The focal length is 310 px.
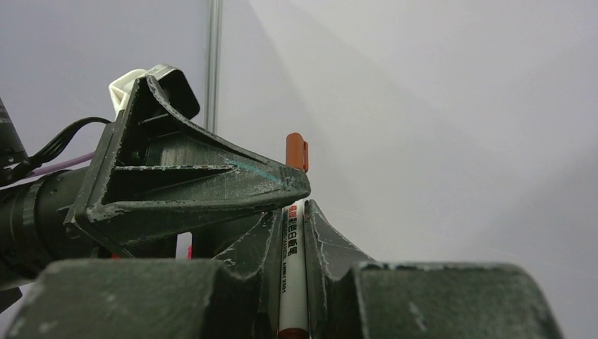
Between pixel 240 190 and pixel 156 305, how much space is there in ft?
0.314

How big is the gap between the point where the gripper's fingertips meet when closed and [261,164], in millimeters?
29

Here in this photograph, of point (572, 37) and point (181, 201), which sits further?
point (572, 37)

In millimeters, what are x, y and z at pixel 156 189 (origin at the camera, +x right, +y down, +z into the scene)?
(-61, 8, 132)

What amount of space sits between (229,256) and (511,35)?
28.51 inches

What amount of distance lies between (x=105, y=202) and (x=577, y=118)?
74.2 cm

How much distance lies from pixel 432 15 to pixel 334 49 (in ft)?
0.743

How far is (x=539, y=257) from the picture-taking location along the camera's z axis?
612 mm

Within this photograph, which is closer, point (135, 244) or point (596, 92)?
point (135, 244)

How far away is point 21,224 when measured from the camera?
151mm

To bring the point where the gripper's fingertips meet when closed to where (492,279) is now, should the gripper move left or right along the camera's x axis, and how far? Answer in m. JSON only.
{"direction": "right", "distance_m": 0.023}

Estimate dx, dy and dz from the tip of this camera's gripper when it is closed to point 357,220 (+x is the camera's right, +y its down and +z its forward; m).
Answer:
(0.158, 0.113, 0.639)

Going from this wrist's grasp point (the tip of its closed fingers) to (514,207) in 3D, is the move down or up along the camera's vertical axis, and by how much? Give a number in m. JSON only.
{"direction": "down", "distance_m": 0.060}

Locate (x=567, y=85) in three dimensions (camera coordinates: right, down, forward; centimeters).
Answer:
(49.7, -15.6, 55.6)

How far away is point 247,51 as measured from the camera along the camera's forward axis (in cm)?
87.8

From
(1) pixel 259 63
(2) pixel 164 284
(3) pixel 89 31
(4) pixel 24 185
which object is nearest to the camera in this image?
(2) pixel 164 284

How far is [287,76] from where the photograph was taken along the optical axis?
2.719ft

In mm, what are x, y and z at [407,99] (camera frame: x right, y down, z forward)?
(249, -160, 690)

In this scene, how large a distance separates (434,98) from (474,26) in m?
0.156

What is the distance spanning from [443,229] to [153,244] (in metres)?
0.684

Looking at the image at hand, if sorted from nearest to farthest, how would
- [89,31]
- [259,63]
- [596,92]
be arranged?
[596,92] → [89,31] → [259,63]

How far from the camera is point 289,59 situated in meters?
0.818

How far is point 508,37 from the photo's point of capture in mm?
588

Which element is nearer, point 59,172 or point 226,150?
point 226,150

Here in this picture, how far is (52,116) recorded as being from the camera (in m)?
0.596

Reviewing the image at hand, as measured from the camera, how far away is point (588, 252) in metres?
0.574

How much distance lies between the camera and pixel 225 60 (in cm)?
92.2
